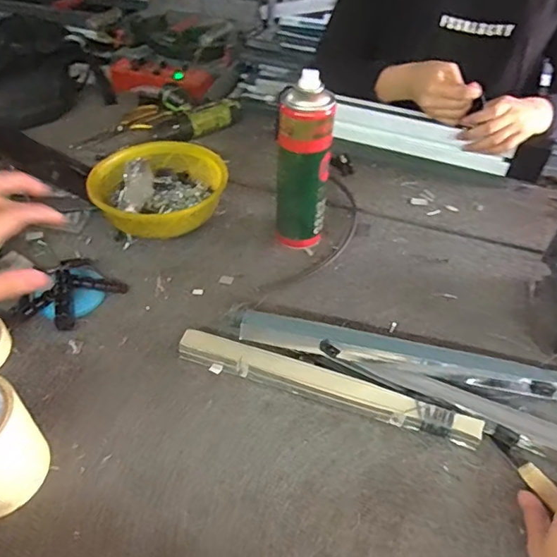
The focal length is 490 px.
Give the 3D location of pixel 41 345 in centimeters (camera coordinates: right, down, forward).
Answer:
(-27.3, 7.8, 55.2)

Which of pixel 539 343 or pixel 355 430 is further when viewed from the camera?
pixel 539 343

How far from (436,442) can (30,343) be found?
456 mm

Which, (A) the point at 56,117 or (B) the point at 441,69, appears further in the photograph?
(A) the point at 56,117

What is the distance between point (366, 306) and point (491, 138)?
1.090ft

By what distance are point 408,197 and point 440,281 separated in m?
0.201

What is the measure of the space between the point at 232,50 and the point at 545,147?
4.601 feet

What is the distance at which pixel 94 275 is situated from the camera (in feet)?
2.015

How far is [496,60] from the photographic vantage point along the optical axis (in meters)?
0.877

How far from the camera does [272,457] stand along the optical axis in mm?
465

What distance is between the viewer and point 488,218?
75.8 centimetres

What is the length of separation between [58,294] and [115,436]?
8.02 inches

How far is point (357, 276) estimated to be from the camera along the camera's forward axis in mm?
653

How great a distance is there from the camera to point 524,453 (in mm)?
473

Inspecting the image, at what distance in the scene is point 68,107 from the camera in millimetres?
1029

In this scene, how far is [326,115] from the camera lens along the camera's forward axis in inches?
23.00

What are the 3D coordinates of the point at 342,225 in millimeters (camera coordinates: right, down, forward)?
(91, -74, 729)

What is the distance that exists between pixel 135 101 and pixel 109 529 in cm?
91.2

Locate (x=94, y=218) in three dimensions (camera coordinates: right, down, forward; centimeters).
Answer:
(-28.1, -9.1, 74.3)

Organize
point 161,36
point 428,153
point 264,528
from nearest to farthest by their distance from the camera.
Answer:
1. point 264,528
2. point 428,153
3. point 161,36

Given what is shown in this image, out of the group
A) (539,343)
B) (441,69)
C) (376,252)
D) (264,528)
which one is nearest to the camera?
(264,528)

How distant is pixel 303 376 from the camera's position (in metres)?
0.517

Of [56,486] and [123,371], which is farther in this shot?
[123,371]
